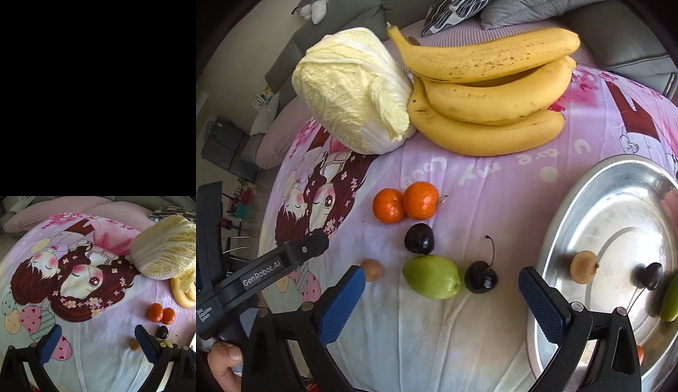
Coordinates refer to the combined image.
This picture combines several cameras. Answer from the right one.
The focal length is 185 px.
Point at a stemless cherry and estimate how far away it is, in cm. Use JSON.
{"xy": [419, 238], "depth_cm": 16.4}
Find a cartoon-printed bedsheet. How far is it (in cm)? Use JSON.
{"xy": [467, 338], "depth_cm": 14.0}
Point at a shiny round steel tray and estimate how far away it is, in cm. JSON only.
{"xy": [587, 193], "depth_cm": 11.4}
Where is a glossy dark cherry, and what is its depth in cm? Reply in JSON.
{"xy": [481, 279], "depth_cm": 13.7}
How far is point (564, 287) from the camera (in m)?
0.122
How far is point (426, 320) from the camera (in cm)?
15.9
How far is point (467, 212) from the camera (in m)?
0.175
